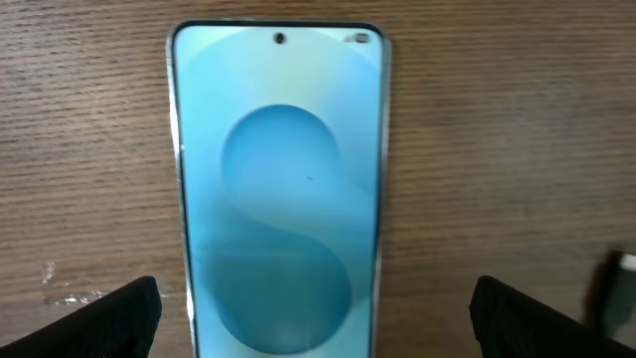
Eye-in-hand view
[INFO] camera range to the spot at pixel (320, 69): 0.10 m
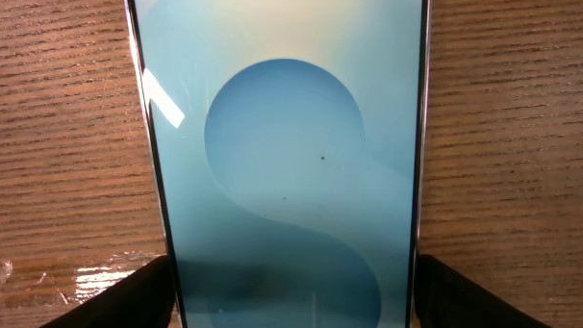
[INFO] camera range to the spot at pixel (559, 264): 0.10 m
